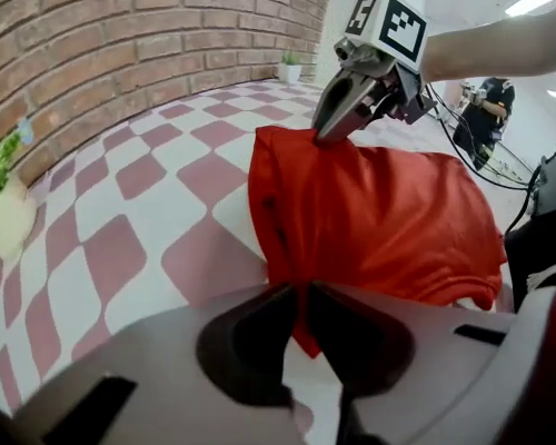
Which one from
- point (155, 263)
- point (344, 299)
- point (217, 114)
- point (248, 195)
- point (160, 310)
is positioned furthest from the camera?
point (217, 114)

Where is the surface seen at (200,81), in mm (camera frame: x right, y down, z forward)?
(-235, -390, 367)

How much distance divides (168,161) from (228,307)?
0.739ft

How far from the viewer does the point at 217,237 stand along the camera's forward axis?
0.506 ft

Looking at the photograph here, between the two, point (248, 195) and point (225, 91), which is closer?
point (248, 195)

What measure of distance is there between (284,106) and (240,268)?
38.3 cm

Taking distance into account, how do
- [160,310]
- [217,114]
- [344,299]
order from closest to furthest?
[344,299] → [160,310] → [217,114]

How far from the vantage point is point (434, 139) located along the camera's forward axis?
358mm

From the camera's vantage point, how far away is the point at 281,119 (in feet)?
0.988

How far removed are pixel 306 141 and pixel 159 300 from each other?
0.718ft

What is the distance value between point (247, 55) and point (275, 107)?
301 mm

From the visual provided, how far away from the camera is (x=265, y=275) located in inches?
5.41

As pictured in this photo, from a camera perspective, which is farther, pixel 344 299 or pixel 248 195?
pixel 248 195

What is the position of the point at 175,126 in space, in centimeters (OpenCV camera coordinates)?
(-20.3, -17.7, 27.0)

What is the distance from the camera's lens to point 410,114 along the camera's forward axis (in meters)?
0.151

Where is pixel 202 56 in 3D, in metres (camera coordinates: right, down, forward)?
(-0.223, -0.440, 0.315)

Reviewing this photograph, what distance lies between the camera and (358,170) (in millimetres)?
164

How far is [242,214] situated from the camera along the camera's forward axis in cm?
16.9

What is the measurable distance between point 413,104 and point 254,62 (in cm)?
56.9

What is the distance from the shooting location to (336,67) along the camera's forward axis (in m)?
0.615

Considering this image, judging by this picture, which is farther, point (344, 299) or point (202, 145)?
point (202, 145)

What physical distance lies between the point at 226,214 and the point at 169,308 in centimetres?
9.8

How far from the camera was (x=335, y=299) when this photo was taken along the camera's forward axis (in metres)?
0.079
